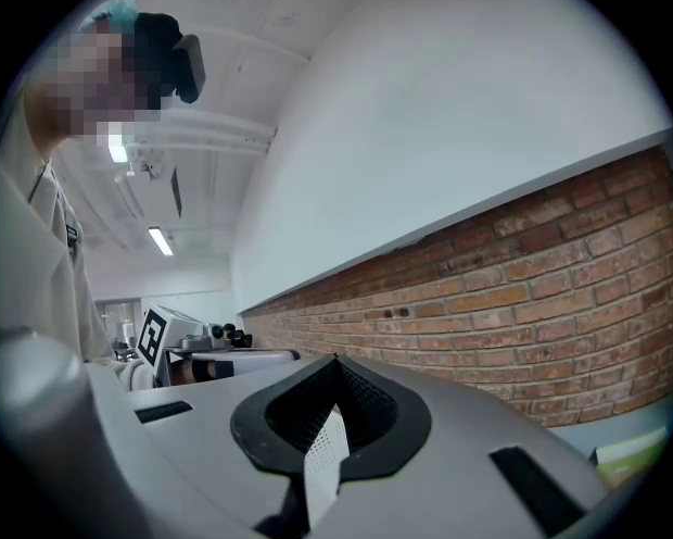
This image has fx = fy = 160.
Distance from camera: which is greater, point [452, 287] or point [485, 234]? Point [452, 287]
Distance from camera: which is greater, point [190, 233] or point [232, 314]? Point [232, 314]
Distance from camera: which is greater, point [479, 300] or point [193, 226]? Point [193, 226]
